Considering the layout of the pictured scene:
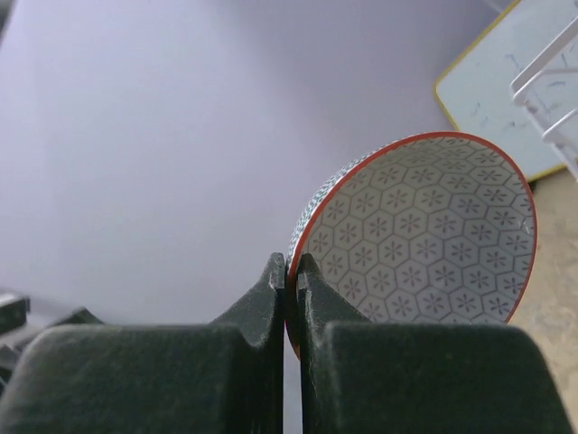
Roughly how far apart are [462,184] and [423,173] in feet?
0.07

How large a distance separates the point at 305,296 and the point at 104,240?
29.67 inches

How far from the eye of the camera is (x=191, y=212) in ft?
2.29

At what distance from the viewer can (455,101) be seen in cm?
57.2

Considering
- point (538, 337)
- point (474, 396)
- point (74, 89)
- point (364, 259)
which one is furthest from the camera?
point (74, 89)

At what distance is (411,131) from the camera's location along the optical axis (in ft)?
2.02

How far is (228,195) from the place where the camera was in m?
0.68

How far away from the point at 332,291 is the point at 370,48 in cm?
59.4

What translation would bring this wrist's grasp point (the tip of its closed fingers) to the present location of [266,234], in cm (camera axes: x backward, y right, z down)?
(-54.4, -5.4, 0.9)

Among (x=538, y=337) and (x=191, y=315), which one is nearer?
(x=538, y=337)

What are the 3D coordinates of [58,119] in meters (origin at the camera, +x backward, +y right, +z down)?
(-0.682, -0.461, -0.198)

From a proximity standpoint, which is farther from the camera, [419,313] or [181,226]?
[181,226]

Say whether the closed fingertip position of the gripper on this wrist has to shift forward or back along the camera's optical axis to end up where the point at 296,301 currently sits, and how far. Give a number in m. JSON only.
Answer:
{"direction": "back", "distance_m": 0.057}

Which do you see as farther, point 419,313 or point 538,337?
point 538,337

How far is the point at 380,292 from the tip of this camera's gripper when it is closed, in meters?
0.06

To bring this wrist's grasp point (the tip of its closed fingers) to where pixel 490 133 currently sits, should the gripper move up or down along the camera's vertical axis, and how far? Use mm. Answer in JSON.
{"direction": "up", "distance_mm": 152}

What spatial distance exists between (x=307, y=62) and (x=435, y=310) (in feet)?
1.76

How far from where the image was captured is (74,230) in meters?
0.73

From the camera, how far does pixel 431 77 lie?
0.59 m

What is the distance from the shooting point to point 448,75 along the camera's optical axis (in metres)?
0.56

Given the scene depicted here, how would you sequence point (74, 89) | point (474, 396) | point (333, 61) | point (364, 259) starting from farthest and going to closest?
1. point (74, 89)
2. point (333, 61)
3. point (364, 259)
4. point (474, 396)

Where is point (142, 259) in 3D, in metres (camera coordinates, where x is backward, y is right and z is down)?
(-0.735, -0.318, 0.077)

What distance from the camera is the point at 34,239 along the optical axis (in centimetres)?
74.4

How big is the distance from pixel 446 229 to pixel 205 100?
0.57m

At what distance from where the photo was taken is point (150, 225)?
0.71 metres

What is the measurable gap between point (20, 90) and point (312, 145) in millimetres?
575

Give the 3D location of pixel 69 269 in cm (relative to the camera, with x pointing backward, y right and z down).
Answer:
(-75.4, -48.4, 10.3)
